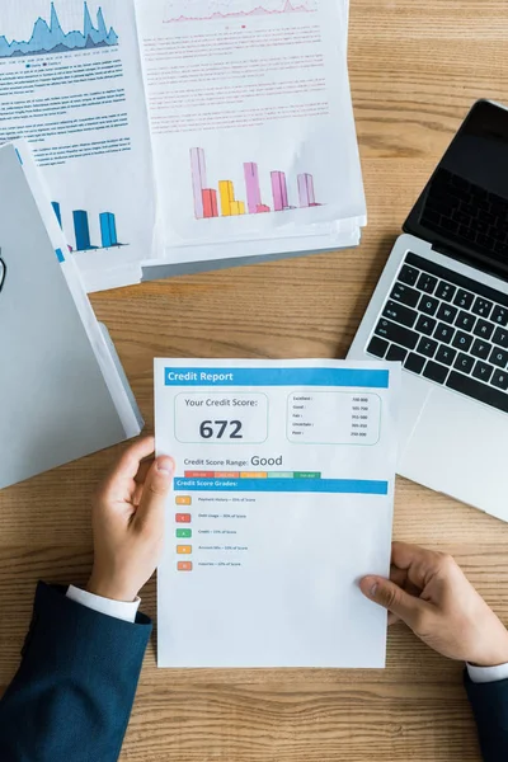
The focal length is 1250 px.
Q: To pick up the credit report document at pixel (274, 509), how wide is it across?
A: 21.7 cm
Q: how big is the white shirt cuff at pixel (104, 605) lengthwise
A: 6.8 cm
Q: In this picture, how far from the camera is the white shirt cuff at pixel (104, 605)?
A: 118.2 cm
